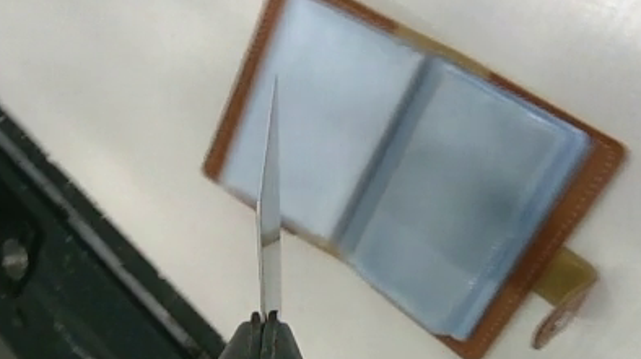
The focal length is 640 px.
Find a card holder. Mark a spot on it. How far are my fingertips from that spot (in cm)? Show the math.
Where the fingertips would meet: pixel (266, 334), depth ≈ 14.9 cm
Card holder: pixel (430, 173), depth ≈ 25.3 cm
Ahead = object depth − fingertip depth = 25.3 − 14.9 = 10.4 cm
Right of the fingertips ≈ 6.1 cm
Down from the fingertips ≈ -5.0 cm
Straight-line distance = √(ahead² + right² + down²) = √(10.4² + 6.1² + (-5.0)²) = 13.1 cm
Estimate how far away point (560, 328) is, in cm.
24.3
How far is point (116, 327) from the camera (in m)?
0.409
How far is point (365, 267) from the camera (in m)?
0.276
